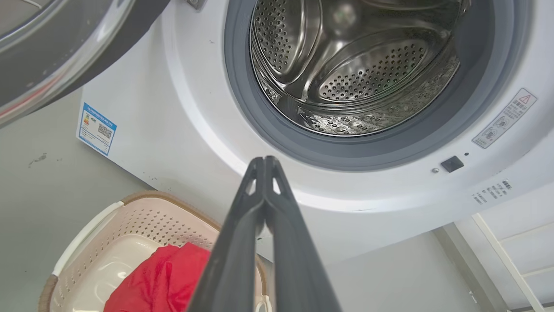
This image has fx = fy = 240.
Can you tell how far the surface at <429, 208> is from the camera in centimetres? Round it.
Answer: 39cm
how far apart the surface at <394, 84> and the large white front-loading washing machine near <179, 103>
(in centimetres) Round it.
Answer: 61cm
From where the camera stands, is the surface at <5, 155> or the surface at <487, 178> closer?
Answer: The surface at <487, 178>
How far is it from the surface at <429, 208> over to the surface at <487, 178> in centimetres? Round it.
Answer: 9cm
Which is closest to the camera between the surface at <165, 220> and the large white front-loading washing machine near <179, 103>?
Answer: The large white front-loading washing machine near <179, 103>
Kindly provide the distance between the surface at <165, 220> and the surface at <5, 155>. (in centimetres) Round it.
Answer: 32cm
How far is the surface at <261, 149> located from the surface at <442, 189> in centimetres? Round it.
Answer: 29cm
